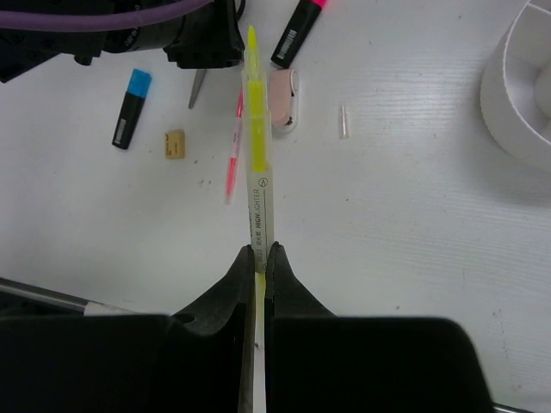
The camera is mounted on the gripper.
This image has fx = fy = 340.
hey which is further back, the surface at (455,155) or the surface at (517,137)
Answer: the surface at (455,155)
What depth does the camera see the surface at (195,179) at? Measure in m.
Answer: approx. 0.427 m
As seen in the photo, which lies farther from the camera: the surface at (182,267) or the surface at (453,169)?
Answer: the surface at (182,267)
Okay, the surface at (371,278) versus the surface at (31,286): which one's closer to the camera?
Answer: the surface at (371,278)
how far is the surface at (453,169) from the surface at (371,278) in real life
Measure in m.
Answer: approx. 0.139 m
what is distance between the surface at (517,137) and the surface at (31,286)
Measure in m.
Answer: approx. 0.641 m
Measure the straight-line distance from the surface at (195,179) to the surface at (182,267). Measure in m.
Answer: approx. 0.113 m
